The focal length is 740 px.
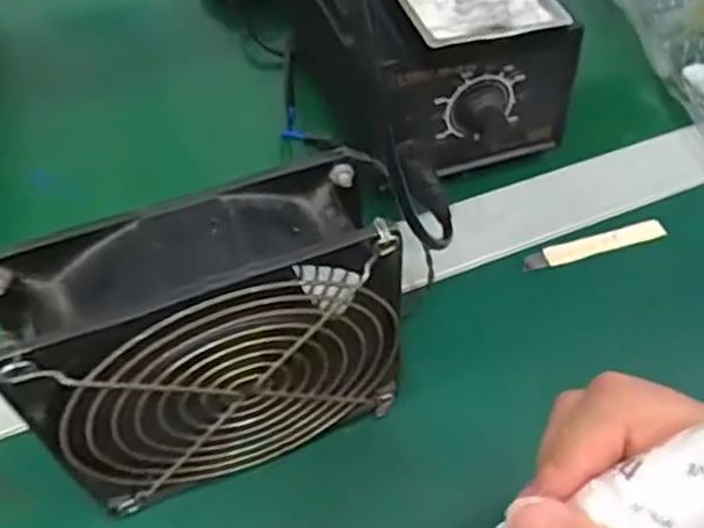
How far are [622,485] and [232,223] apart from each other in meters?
0.137

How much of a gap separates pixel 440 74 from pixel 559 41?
0.063 m

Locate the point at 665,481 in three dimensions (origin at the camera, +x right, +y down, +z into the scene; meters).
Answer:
(0.071, 0.049, 0.159)

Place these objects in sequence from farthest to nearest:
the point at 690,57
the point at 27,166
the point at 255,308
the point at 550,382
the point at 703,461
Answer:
1. the point at 27,166
2. the point at 690,57
3. the point at 550,382
4. the point at 255,308
5. the point at 703,461

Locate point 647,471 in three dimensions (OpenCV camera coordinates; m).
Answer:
(0.069, 0.049, 0.164)

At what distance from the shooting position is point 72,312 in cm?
23.7

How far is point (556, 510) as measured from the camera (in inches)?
6.69

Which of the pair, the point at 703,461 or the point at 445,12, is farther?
the point at 445,12

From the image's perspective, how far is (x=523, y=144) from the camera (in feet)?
1.345

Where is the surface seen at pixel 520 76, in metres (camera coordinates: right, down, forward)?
(0.087, -0.097, 0.371)

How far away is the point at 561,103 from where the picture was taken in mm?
393

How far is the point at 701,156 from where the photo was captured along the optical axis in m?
0.395

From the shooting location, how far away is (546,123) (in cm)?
40.0

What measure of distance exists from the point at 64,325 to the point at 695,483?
0.591 feet

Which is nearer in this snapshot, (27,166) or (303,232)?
(303,232)

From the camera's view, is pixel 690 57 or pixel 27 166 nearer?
pixel 690 57

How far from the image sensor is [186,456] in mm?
279

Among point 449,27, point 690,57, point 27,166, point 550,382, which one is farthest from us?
point 27,166

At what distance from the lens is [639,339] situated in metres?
0.381

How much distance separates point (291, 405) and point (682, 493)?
15.8 cm

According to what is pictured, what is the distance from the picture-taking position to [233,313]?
9.16 inches

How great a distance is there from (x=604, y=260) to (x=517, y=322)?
0.206ft
